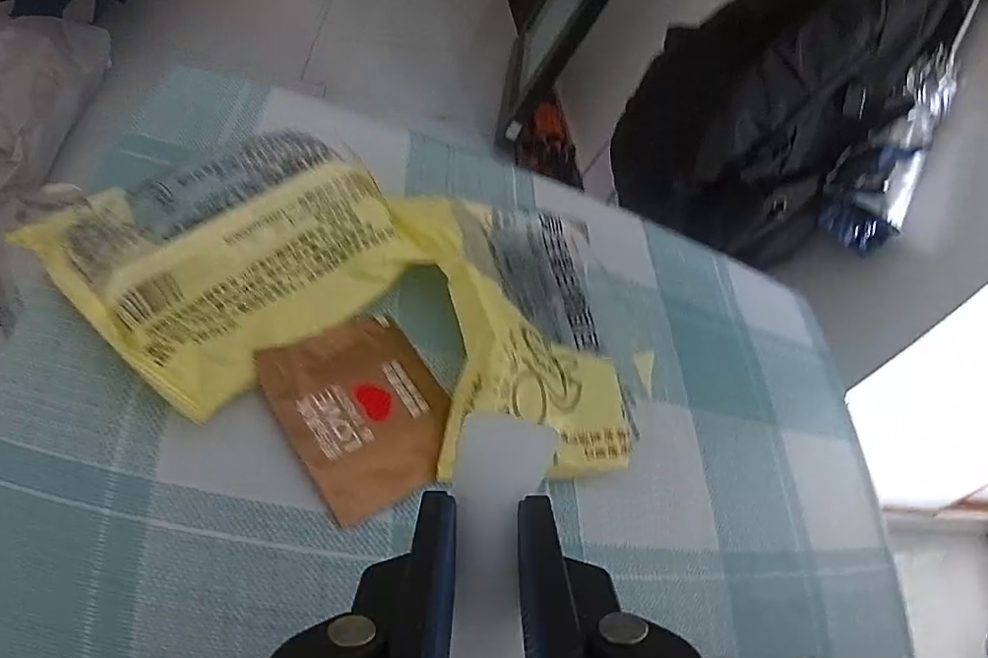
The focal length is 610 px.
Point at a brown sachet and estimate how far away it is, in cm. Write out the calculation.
Position in the image: (359, 407)
Endpoints: (319, 334), (410, 491)
Apparent size = √((410 - 319)² + (491 - 334)²) = 181 px
Real size ≈ 6.1 cm
Depth = focal length × real size / apparent size = 610 × 6.1 / 181 = 20.6 cm
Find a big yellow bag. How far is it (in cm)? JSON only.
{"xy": [266, 243], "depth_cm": 19.9}
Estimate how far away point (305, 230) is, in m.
0.21
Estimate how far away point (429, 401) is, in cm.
21.1
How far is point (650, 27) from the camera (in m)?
0.91
